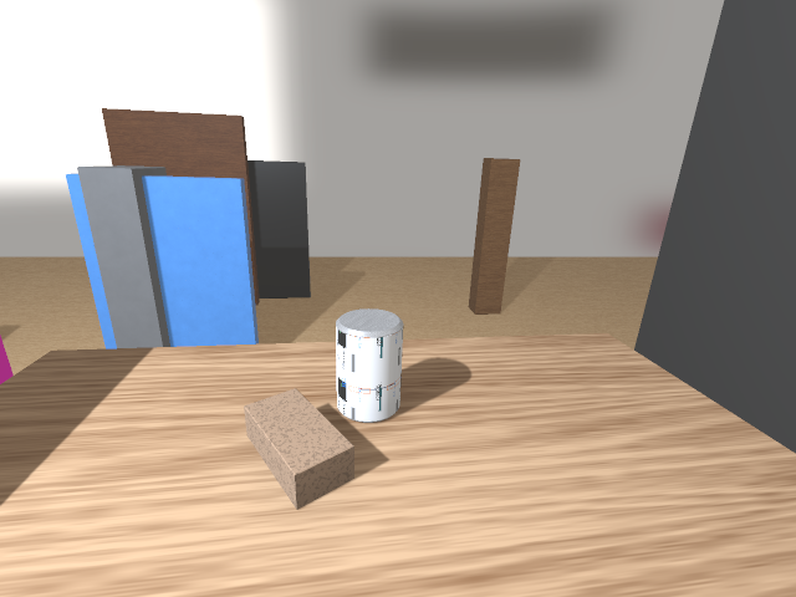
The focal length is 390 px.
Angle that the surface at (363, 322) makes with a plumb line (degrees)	90 degrees
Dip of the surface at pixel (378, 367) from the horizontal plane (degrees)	90 degrees
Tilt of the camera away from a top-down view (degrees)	71 degrees
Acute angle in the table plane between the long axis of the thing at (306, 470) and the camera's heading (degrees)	40 degrees
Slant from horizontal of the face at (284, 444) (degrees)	1 degree
